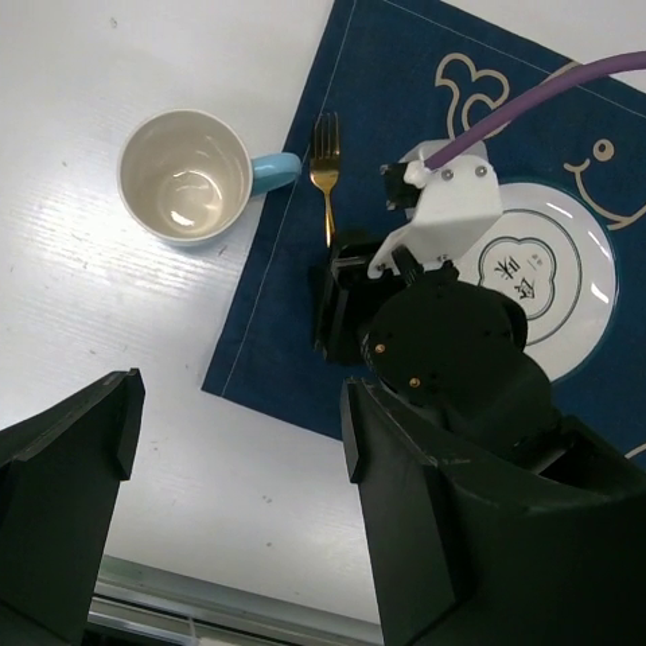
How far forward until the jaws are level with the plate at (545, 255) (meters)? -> ~0.255 m.
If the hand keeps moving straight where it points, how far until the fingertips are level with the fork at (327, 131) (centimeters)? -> ~31.2 cm.
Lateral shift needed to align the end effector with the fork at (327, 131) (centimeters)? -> Right by 5.8 cm.
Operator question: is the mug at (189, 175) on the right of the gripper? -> No.
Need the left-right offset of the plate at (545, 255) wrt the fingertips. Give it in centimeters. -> Right by 25.0 cm.
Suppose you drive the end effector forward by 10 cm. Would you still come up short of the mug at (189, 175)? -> Yes.
